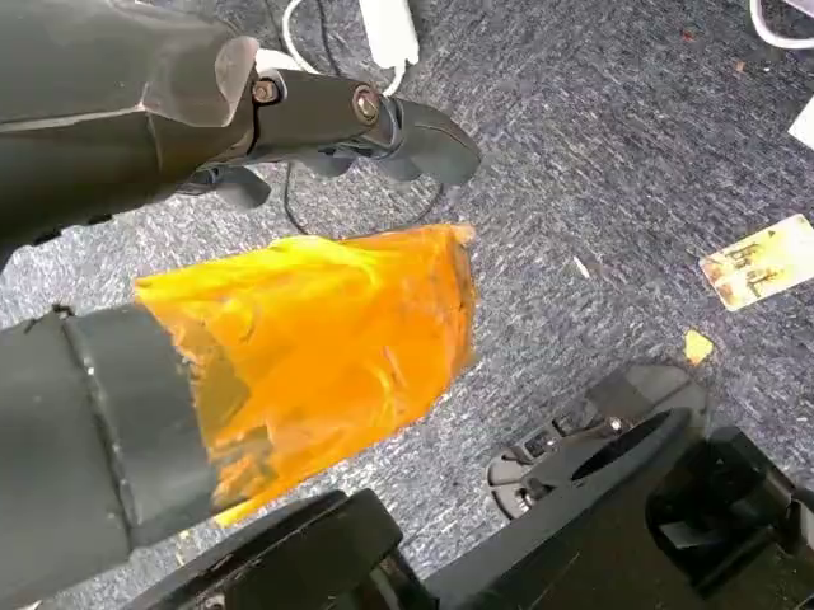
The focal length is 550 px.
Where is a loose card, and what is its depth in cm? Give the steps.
Position in the image: (768, 261)
Edges: (753, 234), (780, 291)
Size in pixels = sqrt((780 - 753)**2 + (291 - 234)**2) = 63 px
Real size ~ 5.5 cm
Depth = focal length * real size / size in pixels = 550 * 5.5 / 63 = 48.0 cm
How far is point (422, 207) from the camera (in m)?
0.67
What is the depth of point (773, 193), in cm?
48.3
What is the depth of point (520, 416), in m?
0.61
